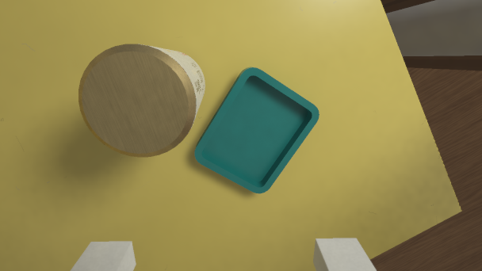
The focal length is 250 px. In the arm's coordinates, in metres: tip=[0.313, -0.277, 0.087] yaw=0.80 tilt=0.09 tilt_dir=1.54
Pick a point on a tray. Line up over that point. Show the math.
Tray: pixel (255, 131)
Going straight down, the gripper lands at: (219, 121)
Offset right in the picture ≈ 0.039 m
Offset up in the picture ≈ -0.015 m
Picture right, in the arm's axes = (cos(yaw), sin(yaw)) = (cos(0.80), sin(0.80)) = (0.697, 0.717)
Picture up, in the arm's axes = (-sin(yaw), cos(yaw)) = (-0.717, 0.697)
Move = offset right * picture right + offset up * picture up = 0.039 * (0.697, 0.717) + (-0.015) * (-0.717, 0.697) = (0.038, 0.018) m
New position = tip + move = (0.313, -0.277) + (0.038, 0.018) = (0.351, -0.259) m
Distance to move = sqrt(0.038^2 + 0.018^2) = 0.042 m
Lined up before the move (within 0.02 m)? 0.042 >= 0.02, so no
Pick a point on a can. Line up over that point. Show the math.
Can: pixel (140, 98)
Going straight down, the gripper lands at: (219, 121)
Offset right in the picture ≈ -0.044 m
Offset up in the picture ≈ 0.041 m
Picture right, in the arm's axes = (cos(yaw), sin(yaw)) = (cos(0.80), sin(0.80)) = (0.697, 0.717)
Picture up, in the arm's axes = (-sin(yaw), cos(yaw)) = (-0.717, 0.697)
Move = offset right * picture right + offset up * picture up = -0.044 * (0.697, 0.717) + 0.041 * (-0.717, 0.697) = (-0.060, -0.003) m
New position = tip + move = (0.313, -0.277) + (-0.060, -0.003) = (0.253, -0.280) m
Distance to move = sqrt((-0.060)^2 + (-0.003)^2) = 0.060 m
Lined up before the move (within 0.02 m)? 0.060 >= 0.02, so no
